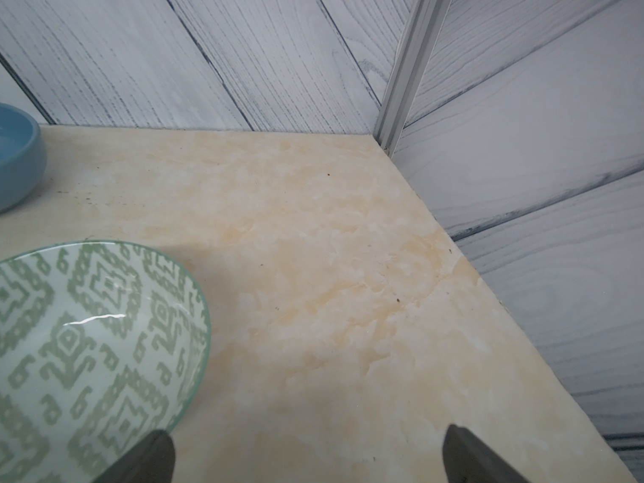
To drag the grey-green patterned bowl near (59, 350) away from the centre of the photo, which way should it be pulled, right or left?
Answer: left
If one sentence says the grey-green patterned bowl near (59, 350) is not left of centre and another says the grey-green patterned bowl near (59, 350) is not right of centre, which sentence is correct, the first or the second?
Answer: the second
